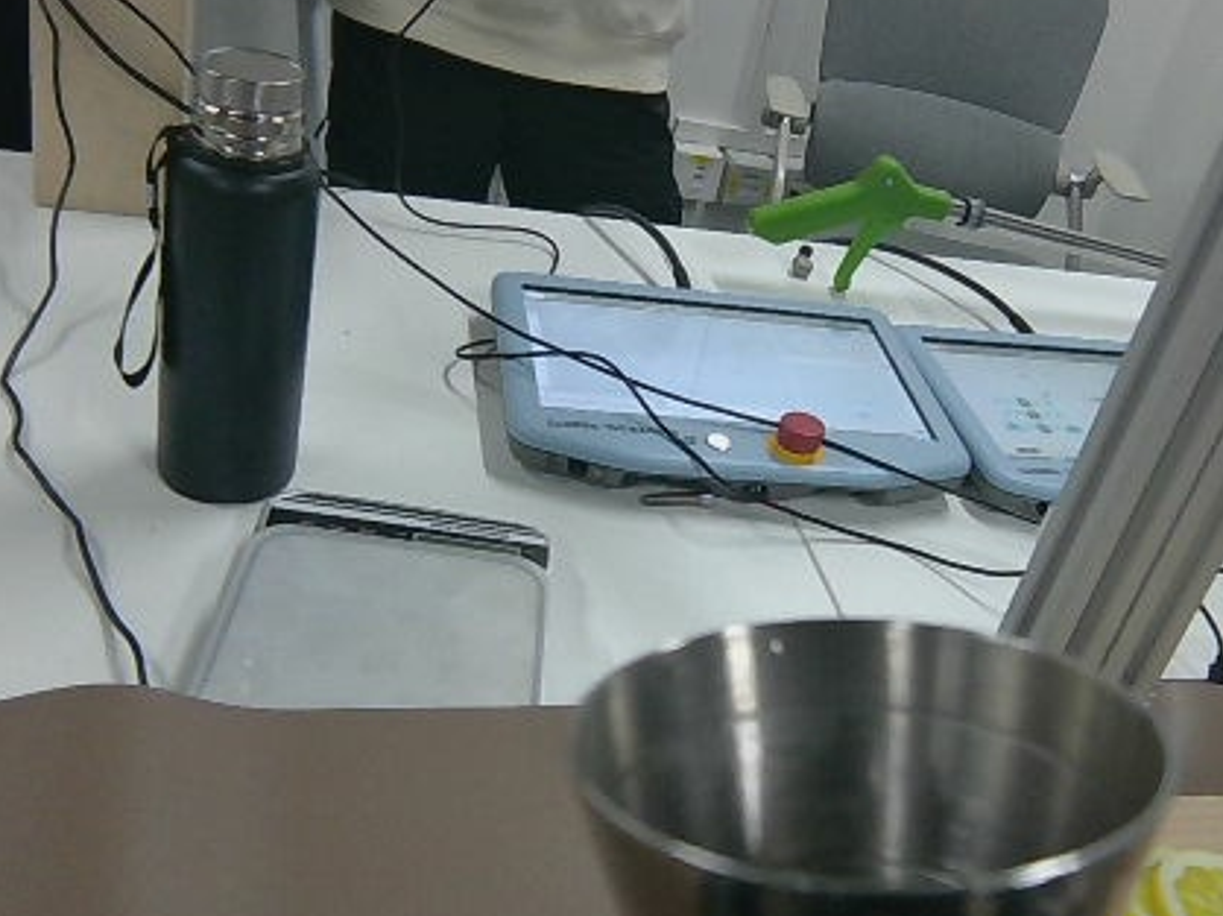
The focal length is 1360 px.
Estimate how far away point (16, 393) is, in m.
0.751
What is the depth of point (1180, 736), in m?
0.565
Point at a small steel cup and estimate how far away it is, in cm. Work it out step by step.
Pixel: (794, 914)
Endpoints: (612, 883), (1124, 883)
Apparent size = 1124 − 612 = 512 px
Actual size ≈ 7.7 cm
Distance from the camera = focal length × actual size ÷ apparent size = 1360 × 7.7 ÷ 512 = 20.5 cm
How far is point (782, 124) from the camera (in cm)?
214.5
